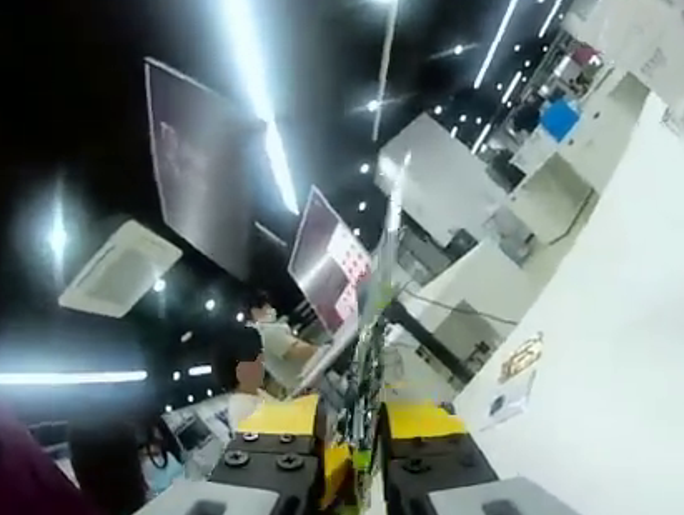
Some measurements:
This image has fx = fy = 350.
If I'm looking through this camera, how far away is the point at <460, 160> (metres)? Approx. 4.758 metres.
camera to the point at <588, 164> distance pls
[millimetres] Approx. 2243 millimetres.
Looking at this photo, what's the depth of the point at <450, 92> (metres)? Approx. 4.978 metres.
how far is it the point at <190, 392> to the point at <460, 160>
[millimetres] Approx. 5339 millimetres.
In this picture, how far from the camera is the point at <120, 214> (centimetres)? Approx. 230.4 centimetres.
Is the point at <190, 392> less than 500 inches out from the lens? Yes.
